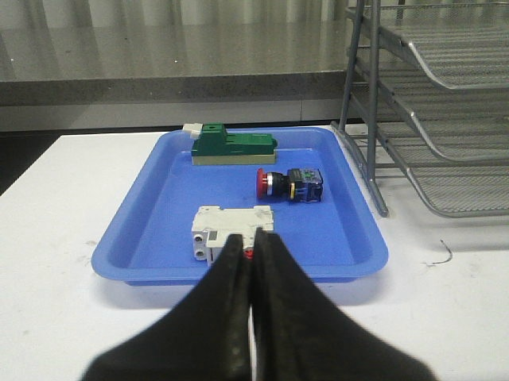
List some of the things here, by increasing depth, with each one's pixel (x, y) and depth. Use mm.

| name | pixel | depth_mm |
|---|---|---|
| white plastic block | [211, 226] | 367 |
| blue tray | [148, 240] | 407 |
| green plastic block | [215, 145] | 547 |
| white plastic block | [194, 129] | 548 |

